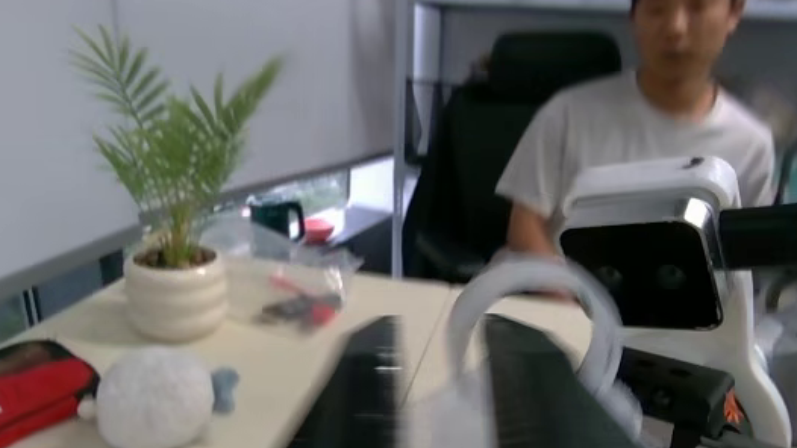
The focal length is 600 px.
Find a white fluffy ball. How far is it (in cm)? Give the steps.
Position in the image: (156, 395)
Opposite edges: (96, 401), (212, 401)
Apparent size = 212 − 96 = 116 px
Real size ≈ 7.4 cm
Distance = focal length × real size ÷ apparent size = 600 × 7.4 ÷ 116 = 38.3 cm
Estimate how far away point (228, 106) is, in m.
0.529
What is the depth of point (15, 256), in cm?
72.2
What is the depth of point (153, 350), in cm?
41.5
